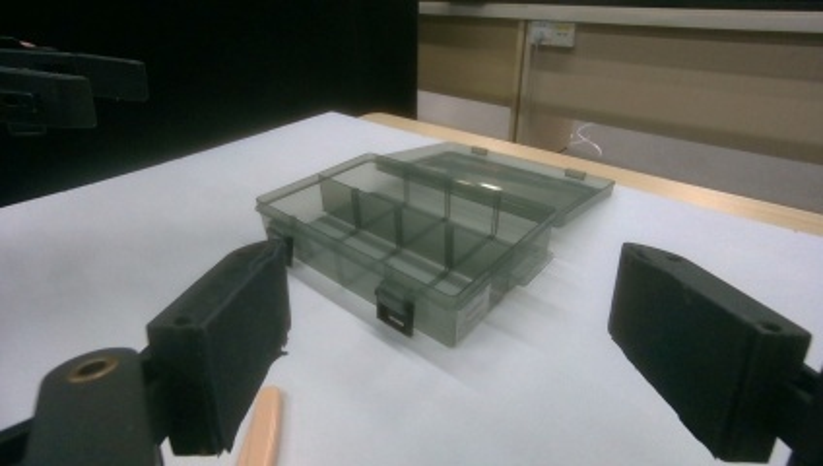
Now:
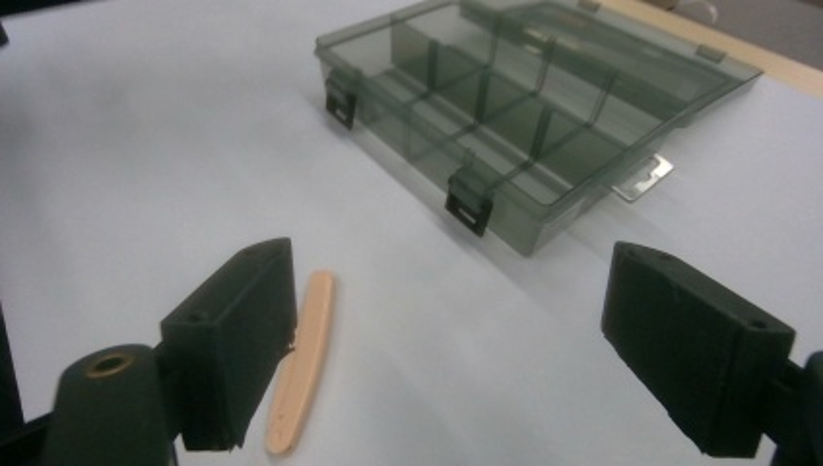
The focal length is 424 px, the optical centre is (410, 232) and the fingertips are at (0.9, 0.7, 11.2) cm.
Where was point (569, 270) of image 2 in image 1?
[491, 353]
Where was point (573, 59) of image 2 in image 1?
[466, 188]
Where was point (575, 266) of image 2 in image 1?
[496, 349]
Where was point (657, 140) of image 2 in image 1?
[540, 238]
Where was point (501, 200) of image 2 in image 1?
[423, 302]
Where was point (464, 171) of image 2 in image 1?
[387, 282]
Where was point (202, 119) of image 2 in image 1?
[154, 276]
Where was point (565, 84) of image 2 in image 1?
[466, 208]
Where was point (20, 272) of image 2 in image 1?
out of view
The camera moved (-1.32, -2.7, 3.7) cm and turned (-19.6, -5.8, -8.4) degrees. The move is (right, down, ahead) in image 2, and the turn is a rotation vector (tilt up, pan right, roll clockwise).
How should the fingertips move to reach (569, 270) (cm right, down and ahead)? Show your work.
In image 1: (491, 353)
Lens distortion: small
Corrected for the turn = (491, 353) rotated by (19.6, 5.8, 8.4) degrees = (525, 220)
Shift in y = 220 − 270 = -50 px
Pixels from centre = 220 − 232 = -12 px
Depth = (focal length × move down − pixels from centre × move ahead) ÷ shift = (424 × (-2.7) − (-12) × 3.7) ÷ (-50) = (-1144.8 − (-44.4)) ÷ (-50) = -1100.4 ÷ (-50) = 22.0 cm
Right of the camera = (x − centre x) × depth ÷ focal length = (569 − 410) × 22.0 ÷ 424 = 8.2 cm
Down from the camera = (y − centre y) × depth ÷ focal length = (270 − 232) × 22.0 ÷ 424 = 2.0 cm
From the fingertips = (right, down, depth) − fingertips = (8.2, 2.0, 22.0) − (0.9, 0.7, 11.2) = (7.3, 1.3, 10.8) cm
Is that point where the fingertips would close? no
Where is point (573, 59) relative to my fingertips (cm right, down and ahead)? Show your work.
In image 1: (466, 188)
Lens distortion: small
Corrected for the turn = (466, 188) rotated by (19.6, 5.8, 8.4) degrees = (537, 41)
Shift in x = 537 − 573 = -36 px
Pixels from centre = 537 − 410 = 127 px
Depth = (focal length × move right − pixels from centre × move ahead) ÷ shift = (424 × (-1.32) − 127 × 3.7) ÷ (-36) = (-559.68 − 469.9) ÷ (-36) = -1029.58 ÷ (-36) = 28.6 cm
Right of the camera ≈ 11.1 cm
Down from the camera ≈ -11.8 cm
From the fingertips = (right, down, depth) − fingertips = (11.1, -11.8, 28.6) − (0.9, 0.7, 11.2) = (10.2, -12.5, 17.4) cm
Is that point where the fingertips would close? no
